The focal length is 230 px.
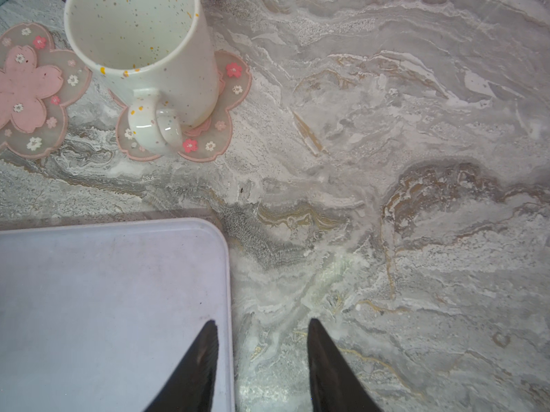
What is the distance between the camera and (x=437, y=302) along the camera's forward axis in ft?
0.727

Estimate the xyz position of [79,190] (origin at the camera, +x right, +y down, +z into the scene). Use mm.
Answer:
(-198, -15, 221)

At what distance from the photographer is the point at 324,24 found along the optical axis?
0.261 m

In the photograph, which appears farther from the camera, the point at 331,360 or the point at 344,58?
the point at 344,58

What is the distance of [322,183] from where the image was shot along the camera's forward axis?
234 millimetres

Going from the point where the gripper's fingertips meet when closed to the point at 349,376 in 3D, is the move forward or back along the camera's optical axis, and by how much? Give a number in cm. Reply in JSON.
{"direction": "back", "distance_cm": 2.7}

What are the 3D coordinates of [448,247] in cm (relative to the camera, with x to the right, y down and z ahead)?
(16.2, 3.6, 22.9)

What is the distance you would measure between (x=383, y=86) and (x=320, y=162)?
0.106m

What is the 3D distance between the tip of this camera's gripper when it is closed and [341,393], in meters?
0.041

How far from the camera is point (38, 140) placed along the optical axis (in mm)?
223

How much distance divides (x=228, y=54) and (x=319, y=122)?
123 mm

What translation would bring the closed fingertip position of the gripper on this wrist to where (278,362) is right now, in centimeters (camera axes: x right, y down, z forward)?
(0.9, 8.0, 11.2)

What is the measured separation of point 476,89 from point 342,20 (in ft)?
0.523

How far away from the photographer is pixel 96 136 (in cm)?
23.0

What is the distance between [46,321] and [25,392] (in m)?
0.054

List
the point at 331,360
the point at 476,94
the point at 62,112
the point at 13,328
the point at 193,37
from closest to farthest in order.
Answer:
1. the point at 331,360
2. the point at 193,37
3. the point at 13,328
4. the point at 62,112
5. the point at 476,94

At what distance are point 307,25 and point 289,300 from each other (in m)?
0.277

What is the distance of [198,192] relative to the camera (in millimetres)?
227

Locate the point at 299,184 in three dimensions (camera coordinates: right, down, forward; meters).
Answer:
(0.023, -0.020, 0.232)

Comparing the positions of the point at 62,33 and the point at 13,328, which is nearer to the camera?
the point at 13,328

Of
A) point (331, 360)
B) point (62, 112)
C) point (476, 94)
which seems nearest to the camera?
point (331, 360)

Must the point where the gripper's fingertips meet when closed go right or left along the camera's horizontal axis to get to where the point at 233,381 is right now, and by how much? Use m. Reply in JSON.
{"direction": "left", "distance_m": 0.028}

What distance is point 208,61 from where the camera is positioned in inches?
7.02

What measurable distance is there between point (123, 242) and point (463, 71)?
38.6 cm

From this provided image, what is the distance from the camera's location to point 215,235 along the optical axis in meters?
0.215

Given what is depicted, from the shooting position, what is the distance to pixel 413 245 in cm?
22.8
